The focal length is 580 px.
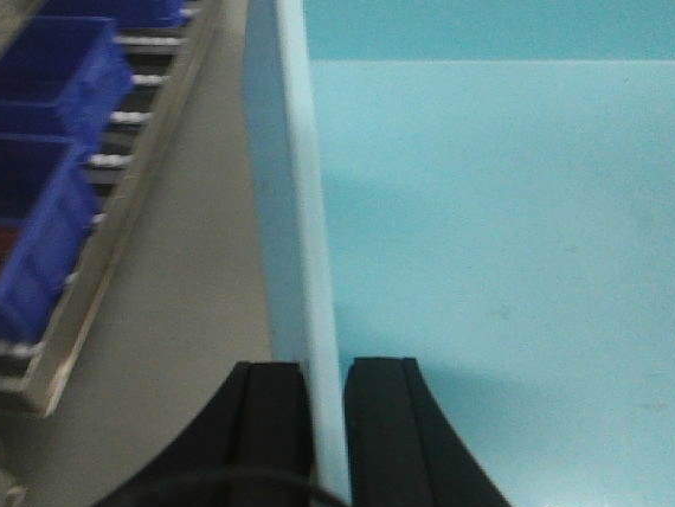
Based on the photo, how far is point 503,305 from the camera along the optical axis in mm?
197

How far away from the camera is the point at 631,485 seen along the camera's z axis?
18.1 centimetres

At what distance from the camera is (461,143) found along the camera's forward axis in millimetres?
219

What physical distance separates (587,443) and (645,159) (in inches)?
4.37

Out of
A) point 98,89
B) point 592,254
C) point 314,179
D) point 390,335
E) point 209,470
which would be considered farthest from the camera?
point 98,89

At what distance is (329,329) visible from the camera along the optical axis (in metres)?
0.10

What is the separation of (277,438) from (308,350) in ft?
0.06

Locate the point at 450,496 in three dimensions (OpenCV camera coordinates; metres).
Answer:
(0.014, 0.031, 0.077)

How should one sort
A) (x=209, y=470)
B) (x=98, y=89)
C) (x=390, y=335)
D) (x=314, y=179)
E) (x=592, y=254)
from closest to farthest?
(x=209, y=470) < (x=314, y=179) < (x=390, y=335) < (x=592, y=254) < (x=98, y=89)

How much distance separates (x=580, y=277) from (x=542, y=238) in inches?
0.72

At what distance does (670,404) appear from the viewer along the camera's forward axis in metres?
0.20

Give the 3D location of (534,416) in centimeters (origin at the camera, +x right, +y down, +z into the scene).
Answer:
(5.8, 4.8, 17.9)

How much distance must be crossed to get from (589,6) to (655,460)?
0.16 meters

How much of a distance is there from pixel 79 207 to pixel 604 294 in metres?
1.02

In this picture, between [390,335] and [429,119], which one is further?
[429,119]

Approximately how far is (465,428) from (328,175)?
10.1cm

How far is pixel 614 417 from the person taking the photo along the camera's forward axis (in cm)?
19.2

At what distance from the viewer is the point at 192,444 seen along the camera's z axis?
0.09 meters

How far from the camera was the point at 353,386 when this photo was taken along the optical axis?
0.10 metres

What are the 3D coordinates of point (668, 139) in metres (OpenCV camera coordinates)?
(0.127, -0.044, 0.230)

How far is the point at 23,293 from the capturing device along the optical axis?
94.6cm

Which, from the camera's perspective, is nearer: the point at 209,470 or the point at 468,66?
the point at 209,470

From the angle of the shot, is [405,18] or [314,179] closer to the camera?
[314,179]
